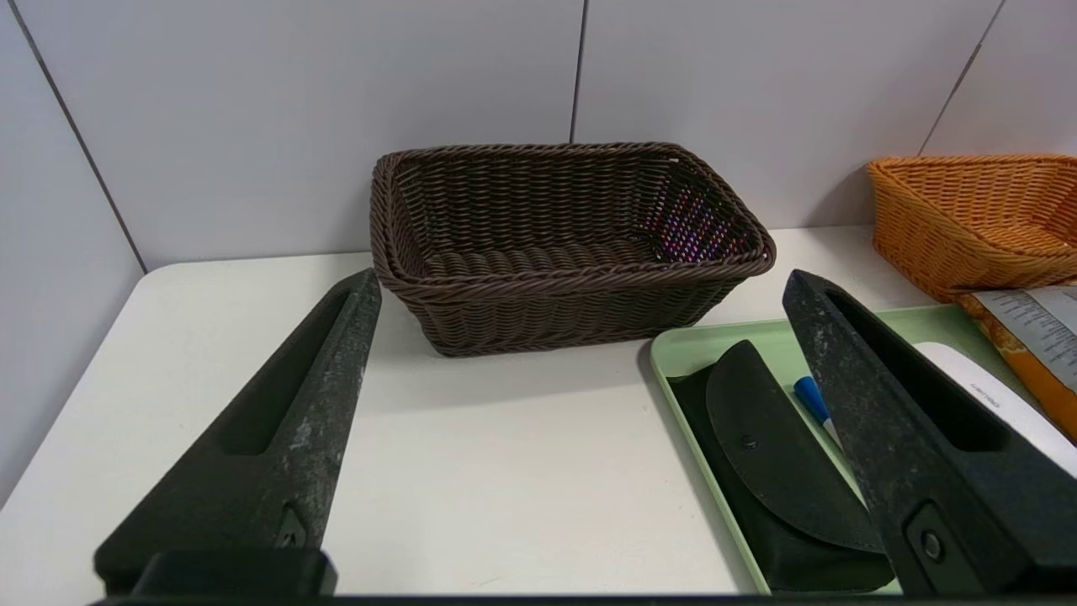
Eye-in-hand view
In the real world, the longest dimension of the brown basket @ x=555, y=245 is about twenty-nine centimetres.
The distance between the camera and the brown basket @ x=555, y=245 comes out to fifty-five centimetres.
